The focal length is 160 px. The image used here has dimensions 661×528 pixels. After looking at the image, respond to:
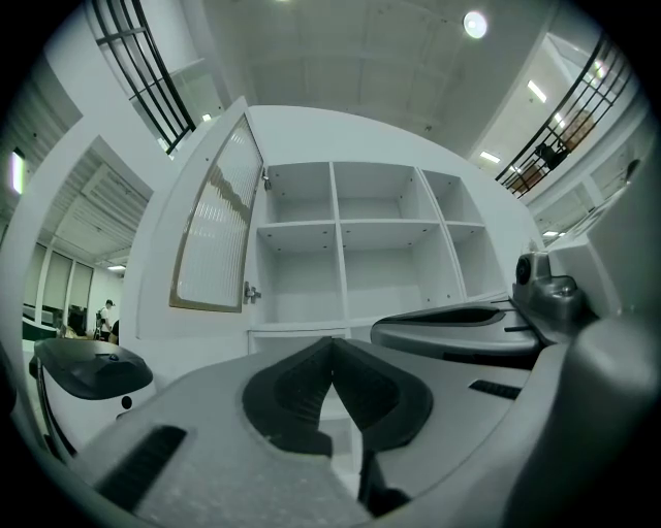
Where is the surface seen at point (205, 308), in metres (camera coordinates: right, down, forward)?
(-0.233, 0.087, 0.236)

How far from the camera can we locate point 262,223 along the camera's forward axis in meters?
0.538

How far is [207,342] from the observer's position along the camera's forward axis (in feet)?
0.747

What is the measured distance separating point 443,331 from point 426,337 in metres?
0.011

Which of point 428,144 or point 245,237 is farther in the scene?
point 428,144

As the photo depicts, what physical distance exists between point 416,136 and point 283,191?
1.488 metres

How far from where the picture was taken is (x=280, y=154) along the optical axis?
0.972m

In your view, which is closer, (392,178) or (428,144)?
(392,178)

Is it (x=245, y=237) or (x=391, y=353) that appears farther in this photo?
(x=245, y=237)

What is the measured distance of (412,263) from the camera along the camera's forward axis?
2.355ft

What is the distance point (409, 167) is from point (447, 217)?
389 mm

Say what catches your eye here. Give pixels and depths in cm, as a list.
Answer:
- door [217,232]: 28.8 cm

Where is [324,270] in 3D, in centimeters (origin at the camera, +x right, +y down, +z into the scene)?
(-2.9, 3.9, 68.8)

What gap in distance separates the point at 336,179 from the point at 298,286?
0.526 m

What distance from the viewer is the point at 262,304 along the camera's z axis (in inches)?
19.67

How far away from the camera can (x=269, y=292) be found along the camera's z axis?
1.875 feet

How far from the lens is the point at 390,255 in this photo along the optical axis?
0.726 meters

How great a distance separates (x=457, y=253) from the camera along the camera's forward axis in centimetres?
72.3
